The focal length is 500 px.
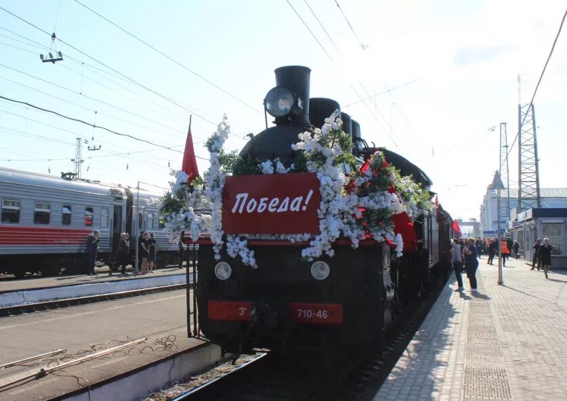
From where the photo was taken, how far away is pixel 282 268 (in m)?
5.67

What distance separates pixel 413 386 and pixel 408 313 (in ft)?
19.3

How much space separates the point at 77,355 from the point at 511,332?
6533 millimetres

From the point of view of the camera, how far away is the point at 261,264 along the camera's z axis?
5.75m

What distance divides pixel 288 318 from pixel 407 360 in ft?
6.62

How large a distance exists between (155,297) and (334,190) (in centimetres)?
897

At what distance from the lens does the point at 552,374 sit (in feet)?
18.9

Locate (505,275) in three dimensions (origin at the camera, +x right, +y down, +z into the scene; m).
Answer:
(8.81, 2.98, 20.03)

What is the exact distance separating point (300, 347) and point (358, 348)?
0.63 m

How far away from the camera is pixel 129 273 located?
61.7ft

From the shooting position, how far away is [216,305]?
571 centimetres

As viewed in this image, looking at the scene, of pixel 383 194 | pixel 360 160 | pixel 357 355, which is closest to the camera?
pixel 383 194

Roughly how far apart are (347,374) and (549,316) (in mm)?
5702

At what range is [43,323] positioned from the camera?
8.99m

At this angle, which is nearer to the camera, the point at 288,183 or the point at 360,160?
the point at 288,183

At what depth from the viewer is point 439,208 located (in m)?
14.8

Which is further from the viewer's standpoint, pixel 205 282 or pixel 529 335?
pixel 529 335

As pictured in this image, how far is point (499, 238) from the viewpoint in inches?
652

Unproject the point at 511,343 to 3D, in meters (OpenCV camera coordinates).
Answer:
(3.33, 2.09, 7.38)

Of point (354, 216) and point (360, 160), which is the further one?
point (360, 160)

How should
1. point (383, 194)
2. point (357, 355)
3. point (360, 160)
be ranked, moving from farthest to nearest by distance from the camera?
1. point (360, 160)
2. point (357, 355)
3. point (383, 194)

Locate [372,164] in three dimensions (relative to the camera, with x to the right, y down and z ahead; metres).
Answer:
(0.95, -0.39, 5.40)

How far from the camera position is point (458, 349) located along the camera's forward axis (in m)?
6.95
